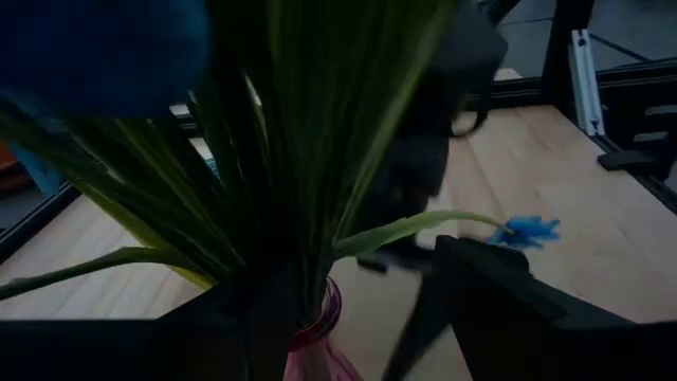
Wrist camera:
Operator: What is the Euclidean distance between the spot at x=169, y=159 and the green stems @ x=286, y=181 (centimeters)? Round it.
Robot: About 3 cm, straight-line.
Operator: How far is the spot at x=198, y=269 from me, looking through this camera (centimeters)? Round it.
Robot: It's about 10 cm away.
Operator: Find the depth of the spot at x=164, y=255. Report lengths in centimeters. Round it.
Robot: Close to 10 cm.
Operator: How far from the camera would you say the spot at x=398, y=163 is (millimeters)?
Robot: About 177 mm.
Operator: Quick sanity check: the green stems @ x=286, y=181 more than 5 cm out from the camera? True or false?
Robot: True
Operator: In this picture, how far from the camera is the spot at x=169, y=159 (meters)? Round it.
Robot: Looks like 0.08 m.
